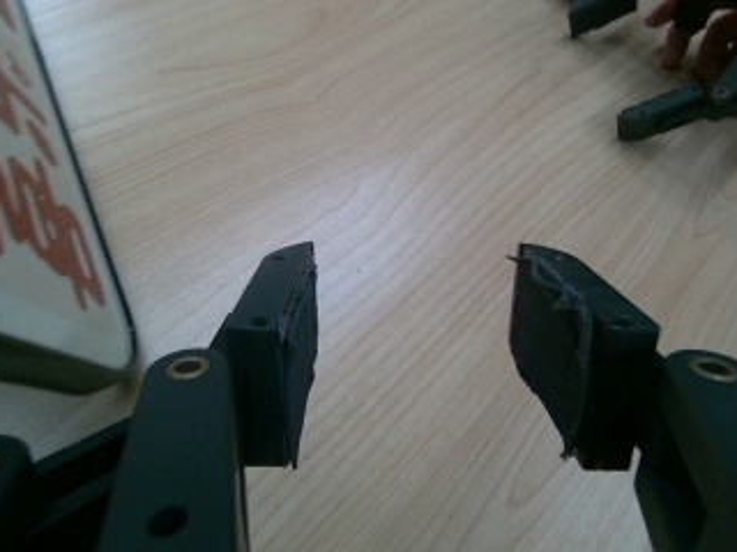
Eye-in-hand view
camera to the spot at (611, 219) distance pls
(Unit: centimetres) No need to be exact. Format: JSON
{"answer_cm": 26}

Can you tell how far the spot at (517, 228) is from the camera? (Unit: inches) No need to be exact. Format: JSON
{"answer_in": 9}

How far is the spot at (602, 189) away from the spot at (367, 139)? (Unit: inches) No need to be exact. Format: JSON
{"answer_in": 5}

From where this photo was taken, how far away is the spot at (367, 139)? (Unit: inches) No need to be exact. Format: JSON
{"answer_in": 9}

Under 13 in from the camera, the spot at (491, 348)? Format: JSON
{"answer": true}

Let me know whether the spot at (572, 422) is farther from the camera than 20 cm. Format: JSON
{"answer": false}

